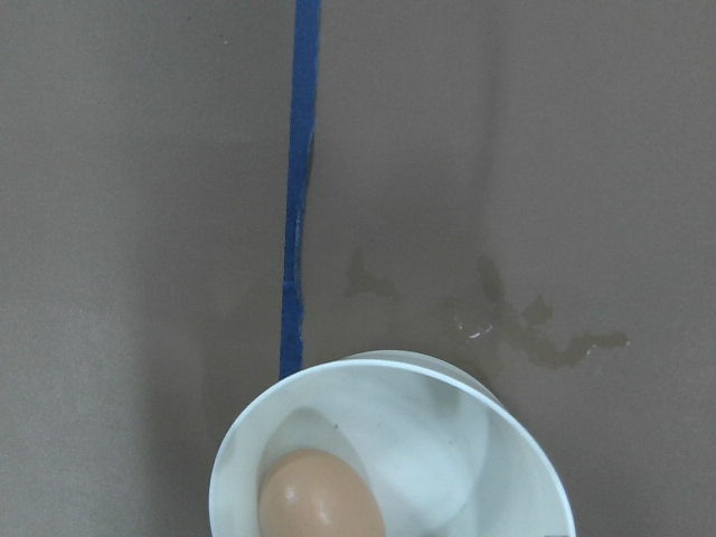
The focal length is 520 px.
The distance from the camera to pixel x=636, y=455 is 0.192m.
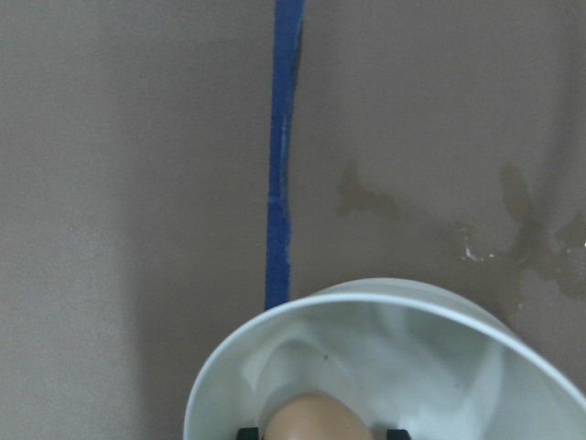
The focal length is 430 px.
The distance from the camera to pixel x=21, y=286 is 0.214m.
